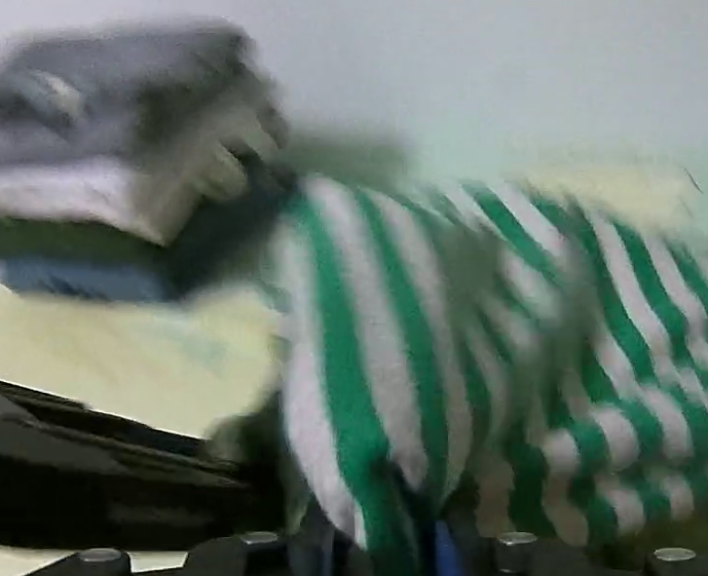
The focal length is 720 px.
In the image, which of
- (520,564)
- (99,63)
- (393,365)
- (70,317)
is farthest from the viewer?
(70,317)

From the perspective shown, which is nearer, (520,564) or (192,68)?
(520,564)

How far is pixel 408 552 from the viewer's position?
0.347 ft

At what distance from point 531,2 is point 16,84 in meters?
0.37

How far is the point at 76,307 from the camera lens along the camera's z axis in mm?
525

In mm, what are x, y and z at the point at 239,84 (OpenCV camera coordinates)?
(-88, -156, 539)

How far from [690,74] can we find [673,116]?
0.04m

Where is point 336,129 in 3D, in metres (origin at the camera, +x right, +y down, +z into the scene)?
(-0.016, -0.140, 0.633)

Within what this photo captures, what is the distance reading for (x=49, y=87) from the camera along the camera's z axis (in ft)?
1.41

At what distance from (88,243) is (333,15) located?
0.27 m

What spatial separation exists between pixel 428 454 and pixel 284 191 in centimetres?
51.8

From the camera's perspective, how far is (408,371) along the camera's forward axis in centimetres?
12.0

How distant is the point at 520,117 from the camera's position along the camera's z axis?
55.7 centimetres

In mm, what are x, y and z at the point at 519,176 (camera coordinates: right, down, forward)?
(124, -84, 535)

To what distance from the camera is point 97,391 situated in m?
0.43

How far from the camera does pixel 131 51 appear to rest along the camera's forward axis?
0.45 m

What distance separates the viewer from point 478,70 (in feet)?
1.80

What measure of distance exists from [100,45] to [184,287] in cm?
18.6

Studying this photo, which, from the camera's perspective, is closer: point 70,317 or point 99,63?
point 99,63

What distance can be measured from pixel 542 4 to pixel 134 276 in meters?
0.35

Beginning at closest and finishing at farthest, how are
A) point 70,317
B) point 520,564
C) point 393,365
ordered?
1. point 520,564
2. point 393,365
3. point 70,317

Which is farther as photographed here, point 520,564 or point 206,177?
point 206,177

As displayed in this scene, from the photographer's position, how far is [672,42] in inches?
18.52
